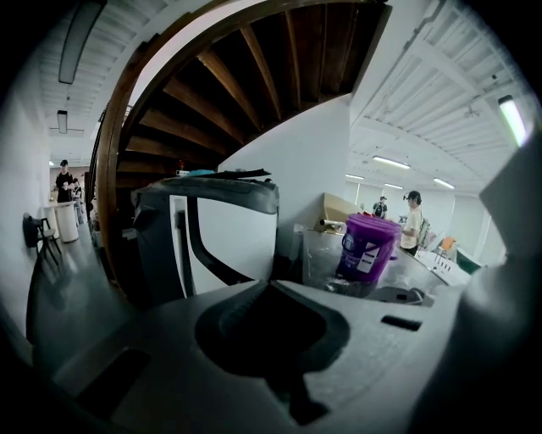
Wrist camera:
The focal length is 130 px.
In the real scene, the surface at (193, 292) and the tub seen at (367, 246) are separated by 617mm, point to point.
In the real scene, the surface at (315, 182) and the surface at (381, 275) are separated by 1381mm, point to point.
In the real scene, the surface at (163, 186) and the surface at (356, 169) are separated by 5644mm, point to point.
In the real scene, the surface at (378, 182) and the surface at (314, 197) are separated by 5137mm, point to point.
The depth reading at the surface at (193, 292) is 428mm.
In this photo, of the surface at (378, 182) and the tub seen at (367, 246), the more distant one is the surface at (378, 182).
